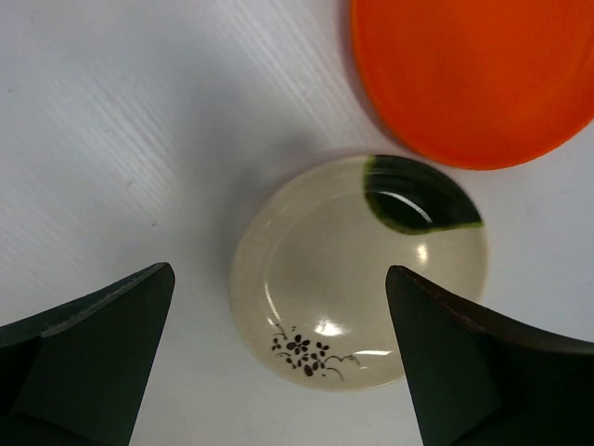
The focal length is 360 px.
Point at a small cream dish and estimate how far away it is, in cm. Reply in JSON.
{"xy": [357, 280], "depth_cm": 21.9}
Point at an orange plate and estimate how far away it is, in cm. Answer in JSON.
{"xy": [473, 75], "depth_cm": 18.4}
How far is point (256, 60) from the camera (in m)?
0.172
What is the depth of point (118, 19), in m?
0.159
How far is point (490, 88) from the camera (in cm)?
18.7
